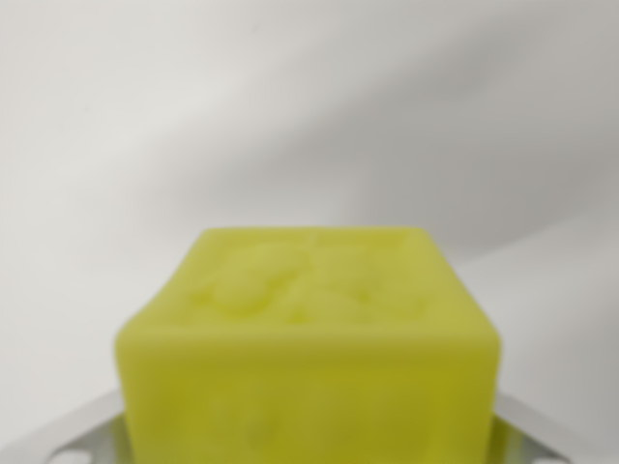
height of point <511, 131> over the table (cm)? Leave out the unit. 0.0
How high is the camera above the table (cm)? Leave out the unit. 19.2
